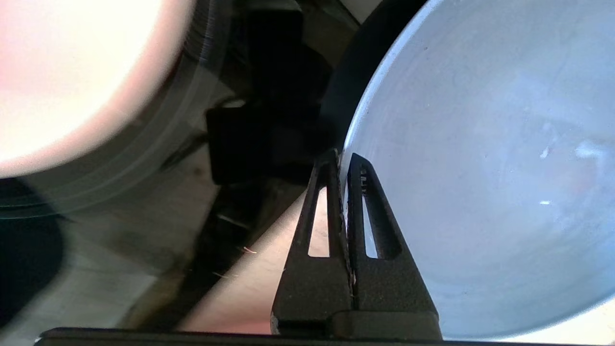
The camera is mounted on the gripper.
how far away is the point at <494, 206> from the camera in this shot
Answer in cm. Roughly 17.7 cm from the viewpoint.
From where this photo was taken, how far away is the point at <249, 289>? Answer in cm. It's about 18.2 cm away.
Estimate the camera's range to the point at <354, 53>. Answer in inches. Roughly 5.5 in from the viewpoint.
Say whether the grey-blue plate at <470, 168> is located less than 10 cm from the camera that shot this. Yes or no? no
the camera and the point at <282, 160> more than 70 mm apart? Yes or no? yes
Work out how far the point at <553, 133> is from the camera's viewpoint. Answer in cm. About 16.8 cm.
